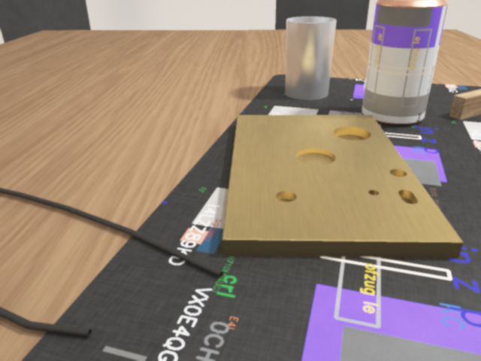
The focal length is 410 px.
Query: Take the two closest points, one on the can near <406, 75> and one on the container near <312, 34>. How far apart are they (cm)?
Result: 6
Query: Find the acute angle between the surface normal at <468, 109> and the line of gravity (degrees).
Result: 90
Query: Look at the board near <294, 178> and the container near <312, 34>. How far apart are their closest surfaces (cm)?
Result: 9
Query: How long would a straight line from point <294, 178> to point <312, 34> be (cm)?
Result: 24
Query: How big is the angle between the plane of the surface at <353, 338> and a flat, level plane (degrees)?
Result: 0
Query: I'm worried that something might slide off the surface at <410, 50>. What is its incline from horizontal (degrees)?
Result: 90
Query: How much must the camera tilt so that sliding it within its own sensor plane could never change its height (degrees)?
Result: 62
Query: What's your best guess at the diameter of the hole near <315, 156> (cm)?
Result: 3
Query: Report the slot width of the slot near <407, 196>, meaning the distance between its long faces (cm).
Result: 1
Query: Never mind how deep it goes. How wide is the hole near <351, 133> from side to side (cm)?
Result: 3
